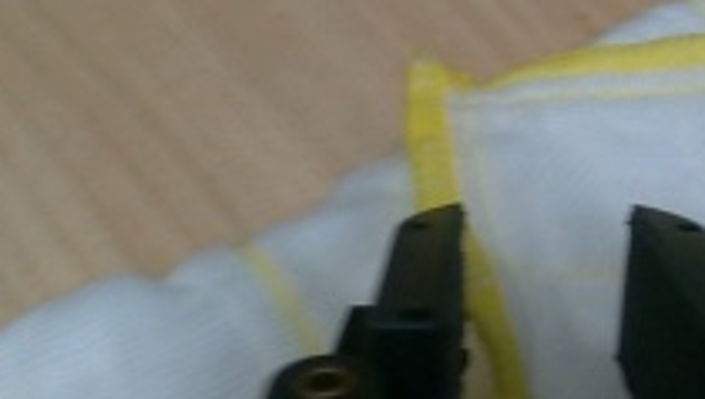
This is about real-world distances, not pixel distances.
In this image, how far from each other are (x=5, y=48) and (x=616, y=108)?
12.3 cm

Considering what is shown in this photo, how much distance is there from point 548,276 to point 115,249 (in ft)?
0.253

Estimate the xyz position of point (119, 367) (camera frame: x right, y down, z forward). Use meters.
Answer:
(-0.027, 0.020, 0.090)

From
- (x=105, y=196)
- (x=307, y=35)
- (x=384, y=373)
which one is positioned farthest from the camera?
(x=307, y=35)

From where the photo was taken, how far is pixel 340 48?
166 millimetres

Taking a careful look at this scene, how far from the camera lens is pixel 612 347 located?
0.107 meters

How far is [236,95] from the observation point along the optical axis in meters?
0.158

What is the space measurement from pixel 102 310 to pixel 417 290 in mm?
42

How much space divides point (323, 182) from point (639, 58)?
0.067 m

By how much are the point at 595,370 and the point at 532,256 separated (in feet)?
0.071

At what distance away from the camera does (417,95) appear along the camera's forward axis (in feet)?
0.501

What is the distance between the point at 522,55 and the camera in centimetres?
16.8

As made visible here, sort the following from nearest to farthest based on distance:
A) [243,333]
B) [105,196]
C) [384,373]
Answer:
1. [384,373]
2. [243,333]
3. [105,196]

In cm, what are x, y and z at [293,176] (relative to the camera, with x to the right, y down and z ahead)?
(-1.1, -0.4, 14.8)

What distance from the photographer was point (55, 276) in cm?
13.5

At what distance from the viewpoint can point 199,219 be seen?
0.142 meters

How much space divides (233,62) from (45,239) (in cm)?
5.2

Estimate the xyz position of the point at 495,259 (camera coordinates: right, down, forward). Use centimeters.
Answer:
(2.3, 1.0, 11.5)

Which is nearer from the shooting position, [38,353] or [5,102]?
[38,353]

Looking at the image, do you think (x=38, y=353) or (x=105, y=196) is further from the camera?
(x=105, y=196)

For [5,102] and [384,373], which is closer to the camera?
[384,373]

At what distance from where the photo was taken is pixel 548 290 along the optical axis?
0.112 metres

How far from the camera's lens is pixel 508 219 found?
0.395 ft
